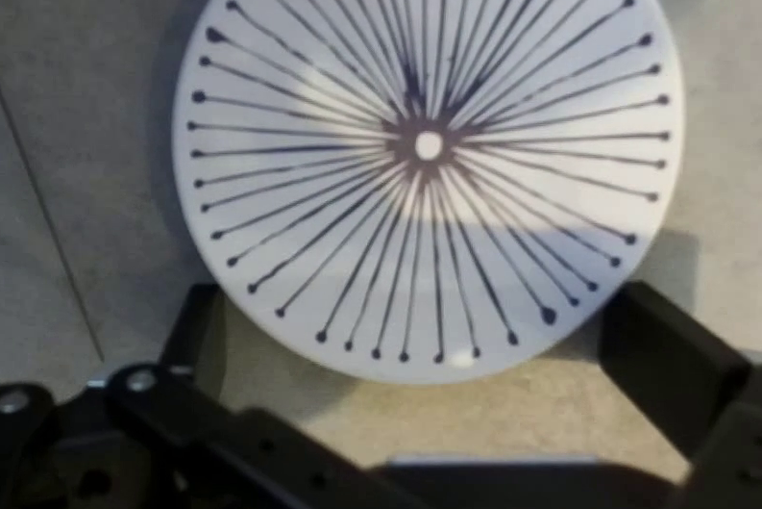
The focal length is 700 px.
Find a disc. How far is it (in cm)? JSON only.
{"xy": [430, 119], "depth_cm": 14.3}
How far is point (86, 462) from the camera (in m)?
0.112
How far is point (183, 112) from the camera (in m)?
0.144
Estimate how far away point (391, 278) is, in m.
0.148
